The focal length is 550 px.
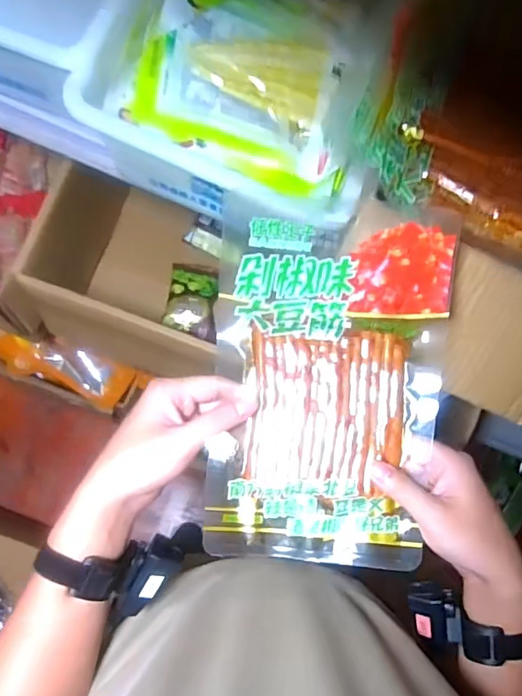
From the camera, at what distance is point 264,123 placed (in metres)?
0.645

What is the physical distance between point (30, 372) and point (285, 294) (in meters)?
0.846

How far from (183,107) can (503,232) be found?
13.60 inches

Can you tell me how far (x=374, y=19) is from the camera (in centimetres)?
62.7

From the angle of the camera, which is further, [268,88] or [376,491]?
[268,88]

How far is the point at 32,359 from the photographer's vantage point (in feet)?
3.712

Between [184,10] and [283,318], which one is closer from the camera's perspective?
[283,318]

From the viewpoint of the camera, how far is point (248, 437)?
428 millimetres

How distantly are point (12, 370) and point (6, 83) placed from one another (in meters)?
0.633

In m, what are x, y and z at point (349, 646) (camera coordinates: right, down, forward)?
(0.061, 0.204, 0.337)

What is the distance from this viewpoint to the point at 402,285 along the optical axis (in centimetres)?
43.6

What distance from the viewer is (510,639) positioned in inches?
14.61

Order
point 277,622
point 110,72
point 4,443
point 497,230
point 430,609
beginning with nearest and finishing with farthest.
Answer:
point 277,622 < point 430,609 < point 497,230 < point 110,72 < point 4,443

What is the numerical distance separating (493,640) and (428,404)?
0.193 m

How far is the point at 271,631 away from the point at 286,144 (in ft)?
1.656

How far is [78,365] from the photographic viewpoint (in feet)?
3.694

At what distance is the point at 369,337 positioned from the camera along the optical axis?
0.431 meters

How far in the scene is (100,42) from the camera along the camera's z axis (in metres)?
0.580

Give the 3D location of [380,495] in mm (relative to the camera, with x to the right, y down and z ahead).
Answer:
(95, 119, 414)

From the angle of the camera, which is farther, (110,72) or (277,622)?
(110,72)

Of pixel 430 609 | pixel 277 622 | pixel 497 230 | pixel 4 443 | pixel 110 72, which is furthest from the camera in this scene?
pixel 4 443

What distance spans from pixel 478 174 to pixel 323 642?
414 mm

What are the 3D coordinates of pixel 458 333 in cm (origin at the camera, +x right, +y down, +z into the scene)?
(18.0, -0.9, 50.1)
